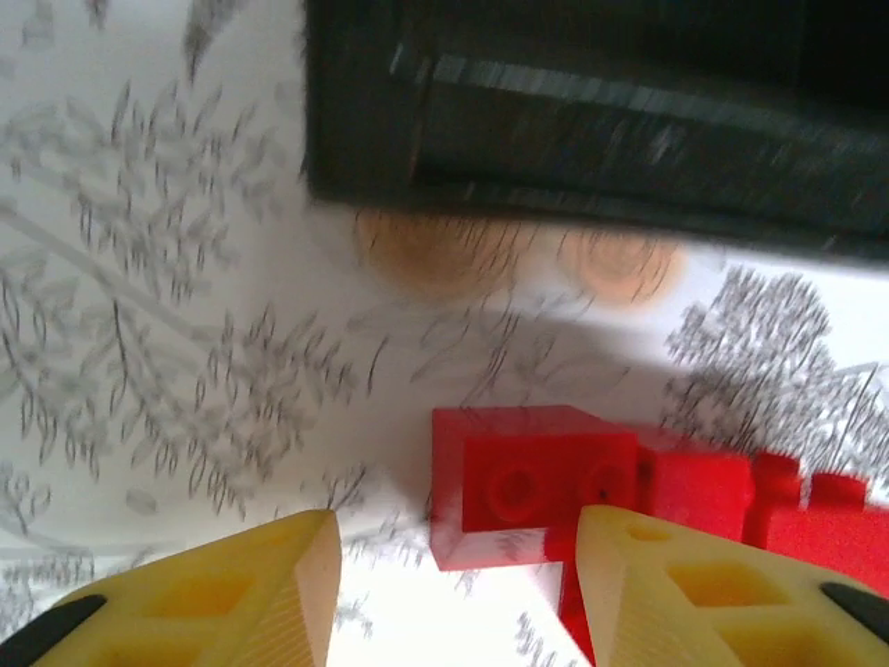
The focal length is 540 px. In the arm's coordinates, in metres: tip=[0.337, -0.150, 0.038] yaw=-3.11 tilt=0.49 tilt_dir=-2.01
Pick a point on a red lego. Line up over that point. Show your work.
Red lego: pixel (535, 487)
Spot straight below the gripper: (459, 532)
Error right in the image: about 0.013 m
Error up in the image: about 0.007 m
Image right, in the arm's axes = (cos(yaw), sin(yaw)) = (cos(-3.11), sin(-3.11)) = (-1.000, -0.032)
Image up, in the arm's axes = (-sin(yaw), cos(yaw)) = (0.032, -1.000)
Move = error right * image right + error up * image up = 0.013 * (-1.000, -0.032) + 0.007 * (0.032, -1.000) = (-0.013, -0.007) m
Target = tip + move = (0.337, -0.150) + (-0.013, -0.007) = (0.324, -0.157) m
Distance to move = sqrt((-0.013)^2 + (-0.007)^2) = 0.015 m
Lined up before moving (within 0.02 m)? 0.015 < 0.02, so yes
